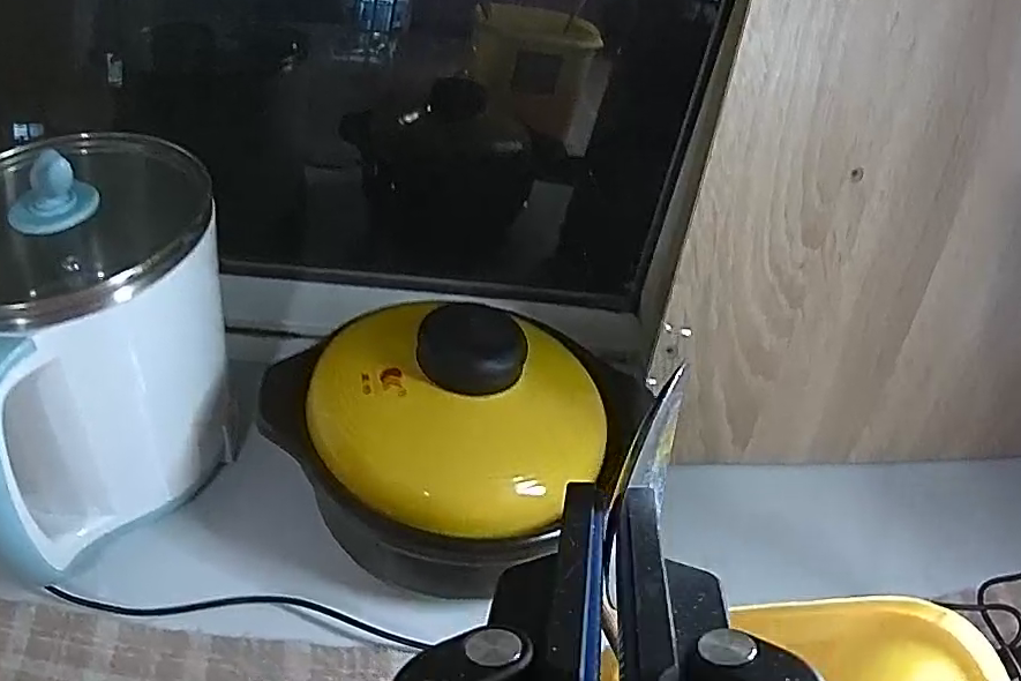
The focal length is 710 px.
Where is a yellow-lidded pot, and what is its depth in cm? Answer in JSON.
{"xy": [457, 417], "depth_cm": 29.8}
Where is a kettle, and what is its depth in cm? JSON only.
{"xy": [59, 271], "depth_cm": 23.2}
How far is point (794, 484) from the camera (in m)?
0.47
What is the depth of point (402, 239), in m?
0.47
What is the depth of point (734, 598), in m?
0.38
